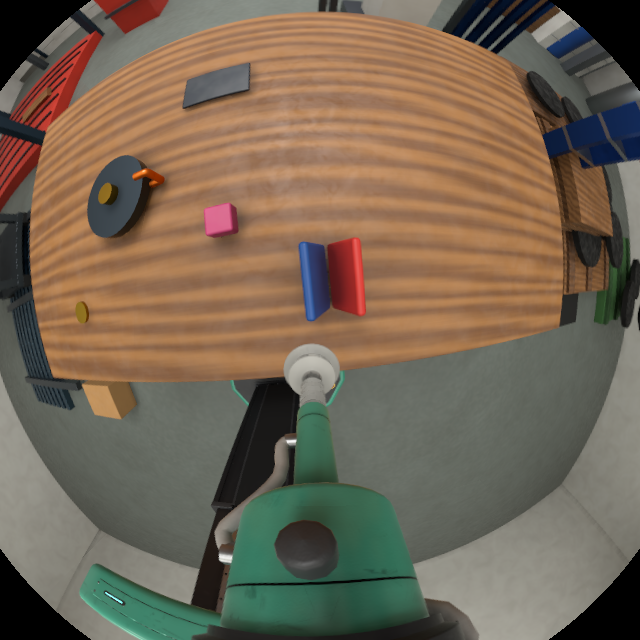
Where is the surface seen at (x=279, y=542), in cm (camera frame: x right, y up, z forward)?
(-0.7, -4.0, 2.9)

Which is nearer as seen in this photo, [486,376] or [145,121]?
[145,121]

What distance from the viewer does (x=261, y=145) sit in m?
0.342

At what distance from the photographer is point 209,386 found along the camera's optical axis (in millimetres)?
1305

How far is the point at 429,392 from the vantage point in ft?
4.557

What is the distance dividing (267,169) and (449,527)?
155.15 inches

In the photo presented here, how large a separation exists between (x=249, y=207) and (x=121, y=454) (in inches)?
101.34

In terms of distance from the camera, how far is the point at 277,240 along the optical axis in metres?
0.386

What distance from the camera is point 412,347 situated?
1.454 ft

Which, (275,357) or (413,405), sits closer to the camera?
(275,357)

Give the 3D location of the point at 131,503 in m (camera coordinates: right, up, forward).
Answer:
(-2.405, -2.342, 1.668)

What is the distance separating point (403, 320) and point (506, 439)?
92.73 inches

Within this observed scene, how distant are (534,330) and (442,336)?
33.1 centimetres

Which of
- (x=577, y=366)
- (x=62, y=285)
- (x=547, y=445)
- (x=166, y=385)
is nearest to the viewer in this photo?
(x=62, y=285)

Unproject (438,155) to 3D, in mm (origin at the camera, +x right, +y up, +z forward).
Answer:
(240, 333, 356)

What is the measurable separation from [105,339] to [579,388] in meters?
4.108

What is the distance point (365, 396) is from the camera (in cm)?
136.4

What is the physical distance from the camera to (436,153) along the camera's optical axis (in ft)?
1.165

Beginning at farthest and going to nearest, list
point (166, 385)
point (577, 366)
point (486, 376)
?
point (577, 366) > point (486, 376) > point (166, 385)

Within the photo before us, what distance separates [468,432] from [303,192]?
2.034 metres

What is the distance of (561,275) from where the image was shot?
0.426 meters

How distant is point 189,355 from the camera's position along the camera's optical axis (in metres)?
0.425

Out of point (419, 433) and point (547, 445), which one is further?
point (547, 445)
